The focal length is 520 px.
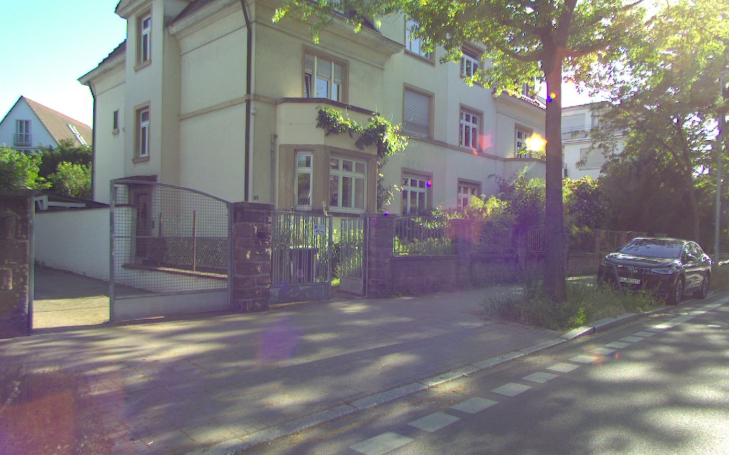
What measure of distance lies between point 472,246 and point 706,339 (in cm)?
802

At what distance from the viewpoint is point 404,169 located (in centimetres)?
2022

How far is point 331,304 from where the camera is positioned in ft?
31.8

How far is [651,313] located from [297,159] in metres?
11.7

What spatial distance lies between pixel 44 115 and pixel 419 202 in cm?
5031

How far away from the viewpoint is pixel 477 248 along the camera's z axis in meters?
14.6

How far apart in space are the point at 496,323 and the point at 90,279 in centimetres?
984

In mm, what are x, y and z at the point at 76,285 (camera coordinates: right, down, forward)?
(-6391, 1229, 11159)

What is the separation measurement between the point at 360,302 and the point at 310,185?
19.5 feet

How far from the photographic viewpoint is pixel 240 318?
312 inches

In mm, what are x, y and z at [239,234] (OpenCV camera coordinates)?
(-2141, 108, 8764)

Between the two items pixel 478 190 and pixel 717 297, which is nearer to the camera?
pixel 717 297

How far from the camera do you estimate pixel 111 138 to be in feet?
71.5

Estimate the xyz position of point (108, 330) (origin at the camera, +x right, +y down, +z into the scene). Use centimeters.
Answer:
(-337, 130, 665)

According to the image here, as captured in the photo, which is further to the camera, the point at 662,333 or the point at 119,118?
the point at 119,118

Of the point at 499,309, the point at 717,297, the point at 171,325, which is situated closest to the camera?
the point at 171,325

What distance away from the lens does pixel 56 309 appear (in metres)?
8.08

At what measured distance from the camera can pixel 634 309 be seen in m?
11.0

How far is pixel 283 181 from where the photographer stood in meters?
14.6

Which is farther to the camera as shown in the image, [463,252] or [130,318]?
[463,252]

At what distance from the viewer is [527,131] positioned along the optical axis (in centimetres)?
2820

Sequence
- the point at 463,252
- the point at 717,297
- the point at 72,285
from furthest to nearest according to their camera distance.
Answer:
the point at 717,297 > the point at 463,252 > the point at 72,285

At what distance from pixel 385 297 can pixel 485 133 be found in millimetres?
15689
